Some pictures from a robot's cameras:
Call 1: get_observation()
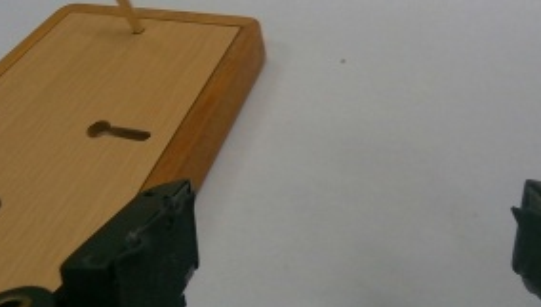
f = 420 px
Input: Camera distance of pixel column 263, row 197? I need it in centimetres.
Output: It's roughly 17.0cm from the lens.
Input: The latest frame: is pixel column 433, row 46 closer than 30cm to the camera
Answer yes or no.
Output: yes
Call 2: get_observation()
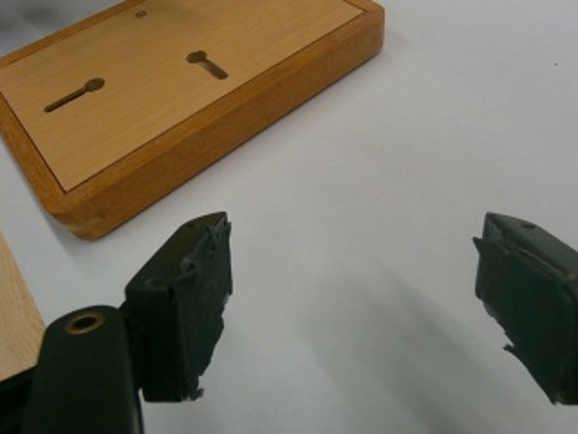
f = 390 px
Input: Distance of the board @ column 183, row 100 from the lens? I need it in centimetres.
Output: Roughly 16.8cm from the viewpoint.
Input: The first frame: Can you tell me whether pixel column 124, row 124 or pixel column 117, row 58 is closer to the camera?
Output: It looks like pixel column 124, row 124 is nearer.
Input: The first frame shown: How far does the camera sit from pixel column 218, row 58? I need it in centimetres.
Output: The depth is 19.7cm.
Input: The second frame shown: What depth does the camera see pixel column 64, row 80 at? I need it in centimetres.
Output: 18.8cm, roughly.
